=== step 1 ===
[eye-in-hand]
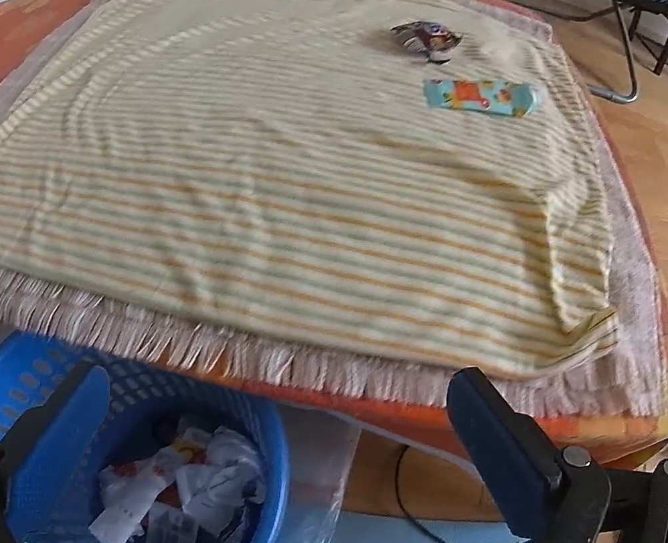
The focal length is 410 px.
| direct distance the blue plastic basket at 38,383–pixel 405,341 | 306 millimeters |
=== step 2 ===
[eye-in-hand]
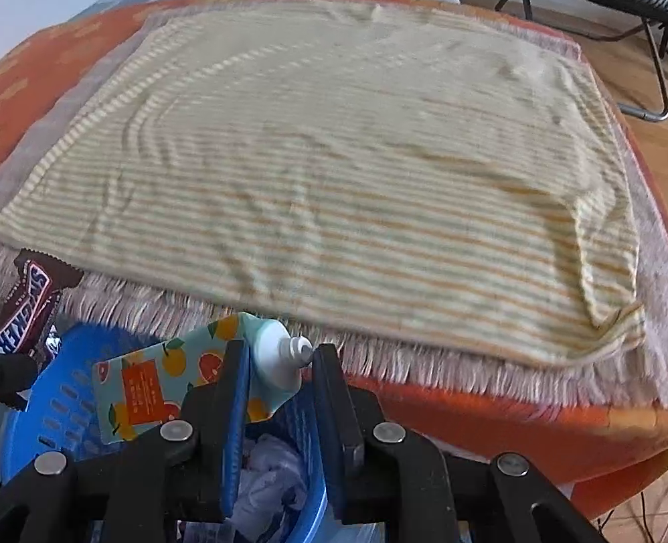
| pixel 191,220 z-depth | 275 millimeters |
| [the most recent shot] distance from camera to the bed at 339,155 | 306 millimeters |
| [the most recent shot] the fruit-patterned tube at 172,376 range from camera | 139 millimeters |
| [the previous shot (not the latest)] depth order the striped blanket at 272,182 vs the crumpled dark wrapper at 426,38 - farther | The crumpled dark wrapper |
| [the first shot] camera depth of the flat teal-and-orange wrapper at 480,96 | 321 millimeters |
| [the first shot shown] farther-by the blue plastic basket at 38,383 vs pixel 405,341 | 70 millimeters |
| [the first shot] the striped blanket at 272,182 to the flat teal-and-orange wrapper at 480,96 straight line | 204 millimeters |
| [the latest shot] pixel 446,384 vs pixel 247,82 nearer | Pixel 446,384 |
